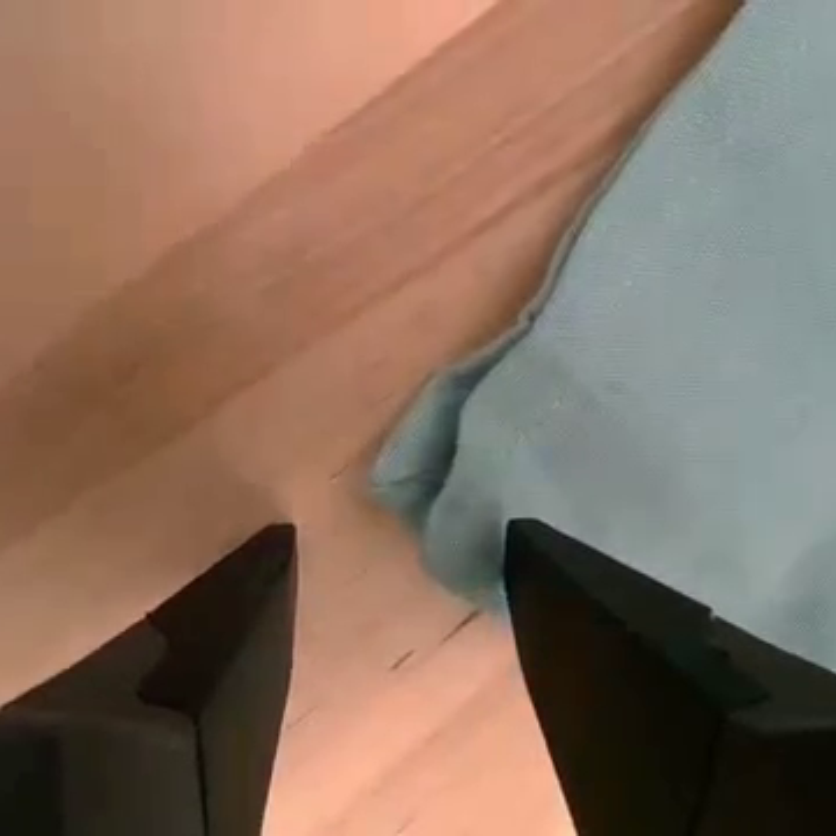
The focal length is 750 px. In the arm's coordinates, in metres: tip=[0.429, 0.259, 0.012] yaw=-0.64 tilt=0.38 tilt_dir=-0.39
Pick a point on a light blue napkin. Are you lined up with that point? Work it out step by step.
Light blue napkin: pixel (765, 405)
Going straight down, the gripper lands at: (397, 549)
Gap right in the picture ≈ 0.068 m
Gap up in the picture ≈ 0.017 m
Picture right, in the arm's axes = (cos(yaw), sin(yaw)) = (cos(-0.64), sin(-0.64)) = (0.802, -0.597)
Picture up, in the arm's axes = (-sin(yaw), cos(yaw)) = (0.597, 0.802)
Move = gap right * picture right + gap up * picture up = 0.068 * (0.802, -0.597) + 0.017 * (0.597, 0.802) = (0.065, -0.027) m
New position = tip + move = (0.429, 0.259) + (0.065, -0.027) = (0.494, 0.232) m
Distance to move = sqrt(0.065^2 + (-0.027)^2) = 0.070 m
Lined up (within 0.02 m)? 0.070 >= 0.02, so no
